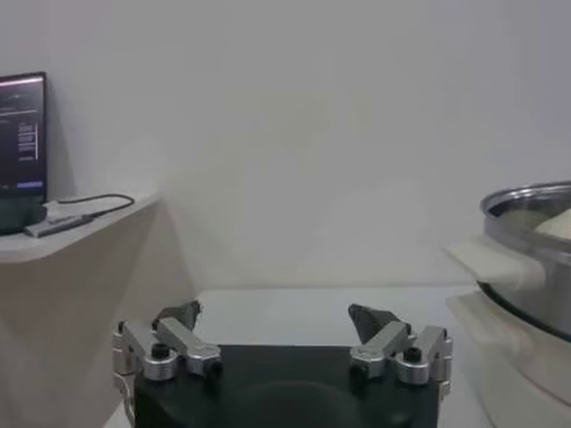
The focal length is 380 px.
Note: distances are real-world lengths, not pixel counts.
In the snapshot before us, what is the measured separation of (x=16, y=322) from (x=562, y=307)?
1.02m

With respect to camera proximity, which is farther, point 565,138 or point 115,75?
point 115,75

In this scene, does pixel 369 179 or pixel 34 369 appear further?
pixel 34 369

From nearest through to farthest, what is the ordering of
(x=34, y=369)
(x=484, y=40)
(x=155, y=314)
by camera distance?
(x=484, y=40) → (x=155, y=314) → (x=34, y=369)

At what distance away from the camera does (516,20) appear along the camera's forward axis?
2.027ft

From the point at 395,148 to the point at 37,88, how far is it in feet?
2.25

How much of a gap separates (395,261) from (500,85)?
336 mm

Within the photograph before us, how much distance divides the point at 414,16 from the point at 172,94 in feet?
1.43

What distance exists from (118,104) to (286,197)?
371 millimetres

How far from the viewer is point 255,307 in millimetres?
672

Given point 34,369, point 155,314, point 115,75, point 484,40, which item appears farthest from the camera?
point 34,369

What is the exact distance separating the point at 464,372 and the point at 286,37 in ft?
1.88

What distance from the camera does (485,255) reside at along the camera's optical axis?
32.8 centimetres

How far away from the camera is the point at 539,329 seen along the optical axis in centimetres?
30.1

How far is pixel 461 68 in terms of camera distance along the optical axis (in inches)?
25.19

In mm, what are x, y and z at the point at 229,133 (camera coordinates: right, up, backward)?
(-104, 149, -703)

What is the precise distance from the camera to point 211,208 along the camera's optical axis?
2.414 feet

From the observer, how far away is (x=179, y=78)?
695 millimetres

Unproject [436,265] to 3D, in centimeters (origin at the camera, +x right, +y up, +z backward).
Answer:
(27.0, -9.3, -70.5)

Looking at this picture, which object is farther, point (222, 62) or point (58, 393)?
point (58, 393)

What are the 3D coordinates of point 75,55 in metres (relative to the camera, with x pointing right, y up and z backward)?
(-0.407, 0.306, -0.709)

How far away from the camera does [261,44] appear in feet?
2.19

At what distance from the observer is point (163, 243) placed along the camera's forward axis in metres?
0.76
